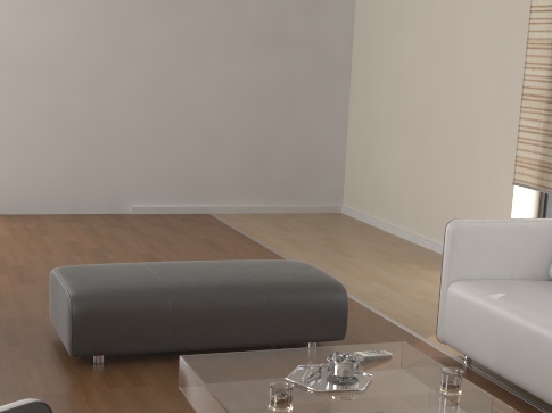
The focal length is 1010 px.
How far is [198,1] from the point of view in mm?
8325

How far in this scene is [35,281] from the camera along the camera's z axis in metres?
5.90

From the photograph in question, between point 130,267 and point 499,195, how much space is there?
2869 mm

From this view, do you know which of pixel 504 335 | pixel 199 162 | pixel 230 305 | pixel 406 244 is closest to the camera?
pixel 504 335

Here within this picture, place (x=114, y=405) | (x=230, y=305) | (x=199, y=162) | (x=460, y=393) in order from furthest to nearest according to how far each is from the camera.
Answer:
1. (x=199, y=162)
2. (x=230, y=305)
3. (x=114, y=405)
4. (x=460, y=393)

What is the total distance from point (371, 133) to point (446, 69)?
4.33 ft

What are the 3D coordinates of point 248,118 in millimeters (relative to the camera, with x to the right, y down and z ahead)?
(-225, -734, 8622)

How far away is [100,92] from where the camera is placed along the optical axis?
26.8 ft

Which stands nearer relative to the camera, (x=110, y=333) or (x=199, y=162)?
(x=110, y=333)

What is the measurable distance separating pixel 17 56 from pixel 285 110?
2208mm

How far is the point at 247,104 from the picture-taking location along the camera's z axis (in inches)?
338

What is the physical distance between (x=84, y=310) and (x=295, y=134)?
4717mm

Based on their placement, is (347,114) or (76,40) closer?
(76,40)

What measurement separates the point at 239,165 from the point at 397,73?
159cm

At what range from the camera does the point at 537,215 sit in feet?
21.5

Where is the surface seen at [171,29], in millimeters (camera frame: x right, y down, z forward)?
(-831, -1415, 8284)

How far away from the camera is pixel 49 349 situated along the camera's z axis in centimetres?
460

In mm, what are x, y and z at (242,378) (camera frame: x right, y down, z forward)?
(-111, 577, 3375)

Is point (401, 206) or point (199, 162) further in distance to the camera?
point (199, 162)

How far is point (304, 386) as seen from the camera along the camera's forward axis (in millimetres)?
3294

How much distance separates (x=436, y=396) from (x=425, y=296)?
2732 mm

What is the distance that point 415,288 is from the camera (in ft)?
20.3

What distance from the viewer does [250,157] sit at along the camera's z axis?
8683 millimetres
